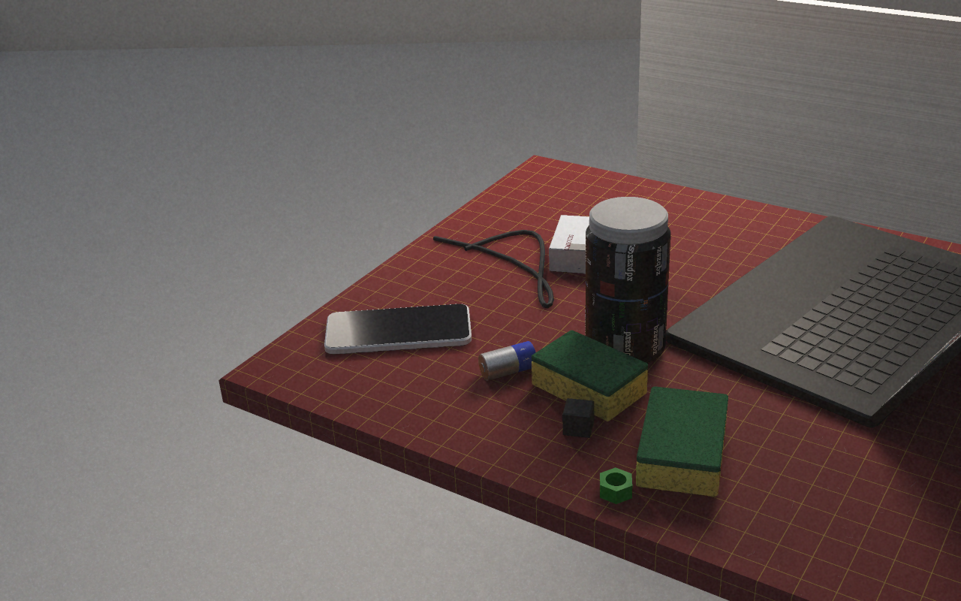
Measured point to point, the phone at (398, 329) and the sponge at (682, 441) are 33.6 centimetres apart.
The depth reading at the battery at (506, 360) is 104.5 centimetres.
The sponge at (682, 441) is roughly 6.6 centimetres across.
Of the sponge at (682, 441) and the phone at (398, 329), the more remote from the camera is the phone.
